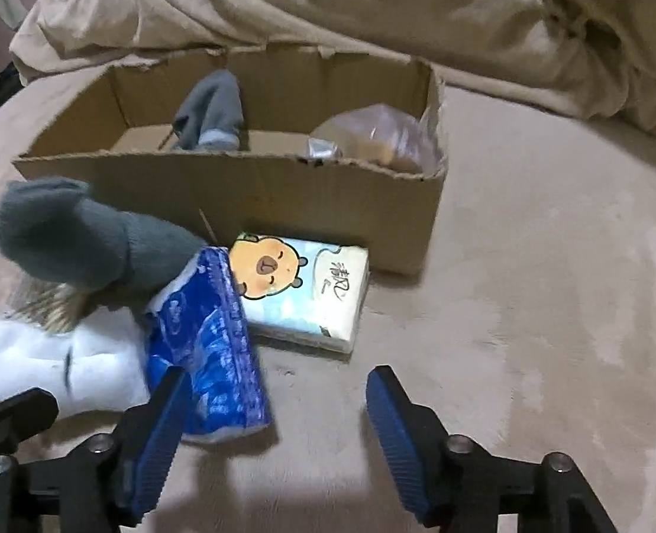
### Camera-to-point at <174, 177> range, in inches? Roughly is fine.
6

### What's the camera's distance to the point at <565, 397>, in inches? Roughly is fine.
6

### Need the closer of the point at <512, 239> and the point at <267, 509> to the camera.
point at <267, 509>

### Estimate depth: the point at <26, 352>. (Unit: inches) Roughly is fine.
5

